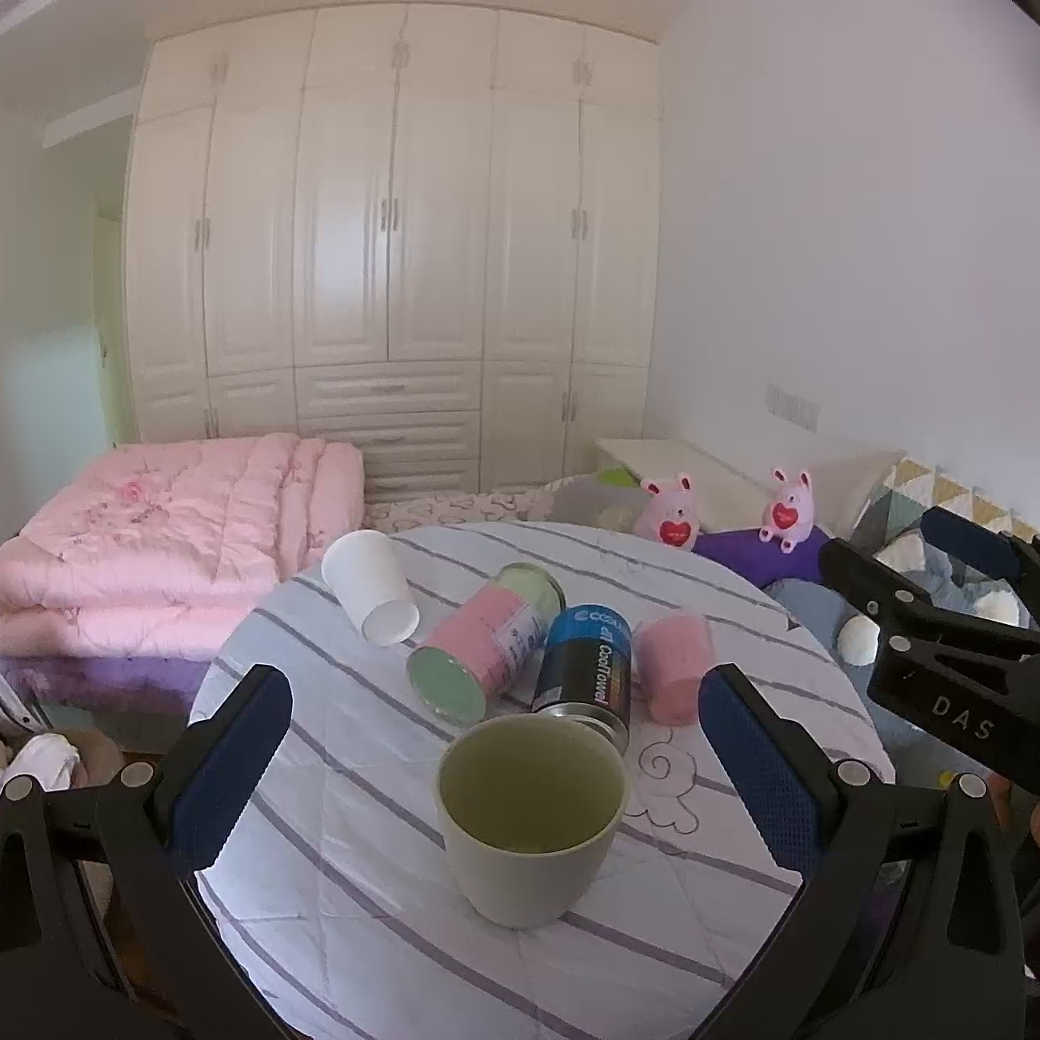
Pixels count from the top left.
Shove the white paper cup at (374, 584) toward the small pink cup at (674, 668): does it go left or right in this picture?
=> right
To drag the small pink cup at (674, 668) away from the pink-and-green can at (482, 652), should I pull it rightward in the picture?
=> yes
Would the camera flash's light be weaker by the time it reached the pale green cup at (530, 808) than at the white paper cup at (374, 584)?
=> no
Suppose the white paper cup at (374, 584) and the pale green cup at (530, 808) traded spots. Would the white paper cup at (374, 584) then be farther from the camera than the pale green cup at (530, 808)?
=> no
